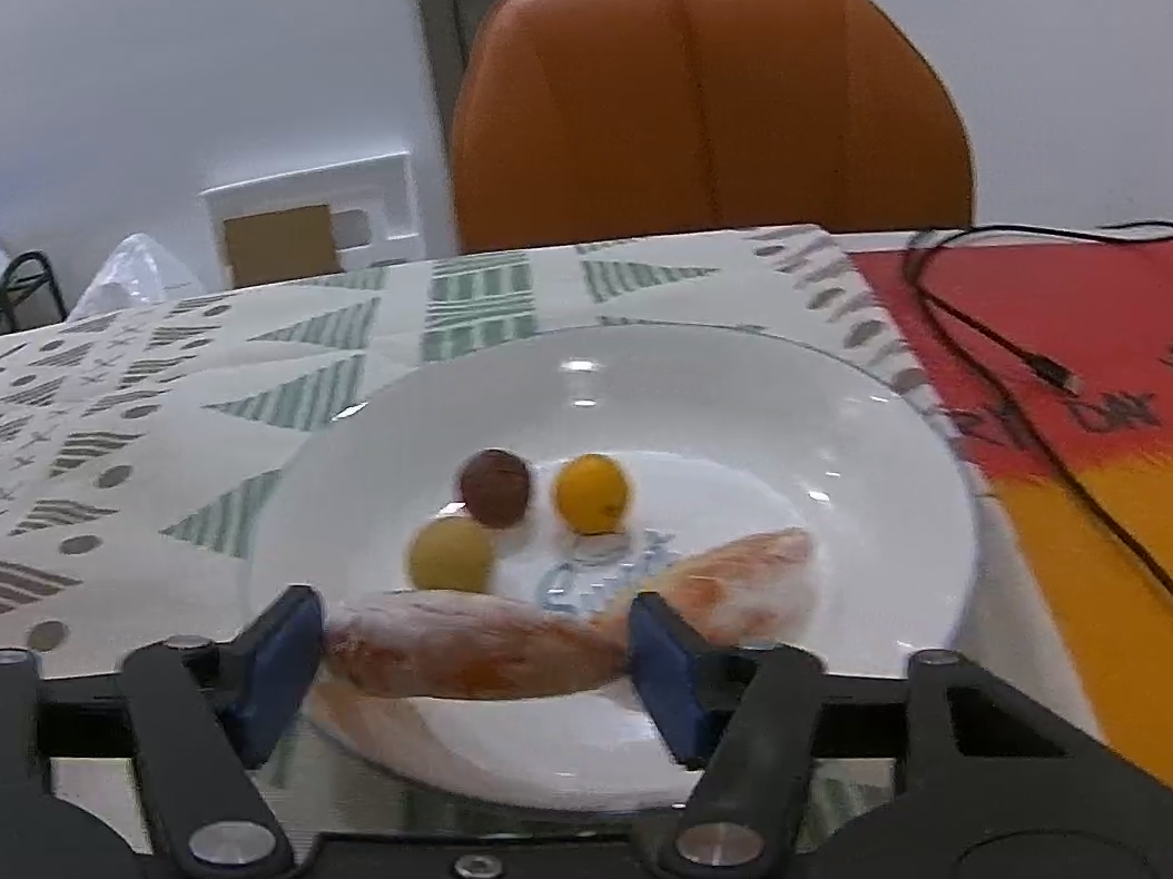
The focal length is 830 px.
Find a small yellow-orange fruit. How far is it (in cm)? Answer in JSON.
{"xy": [591, 492], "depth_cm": 25.1}
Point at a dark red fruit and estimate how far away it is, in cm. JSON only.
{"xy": [494, 486], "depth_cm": 26.2}
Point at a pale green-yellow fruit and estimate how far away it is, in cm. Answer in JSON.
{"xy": [450, 553], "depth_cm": 23.2}
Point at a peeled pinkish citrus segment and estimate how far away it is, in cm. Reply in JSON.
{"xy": [472, 651], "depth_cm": 12.2}
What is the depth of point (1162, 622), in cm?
18.2
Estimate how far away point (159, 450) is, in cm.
34.6
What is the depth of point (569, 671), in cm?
12.2
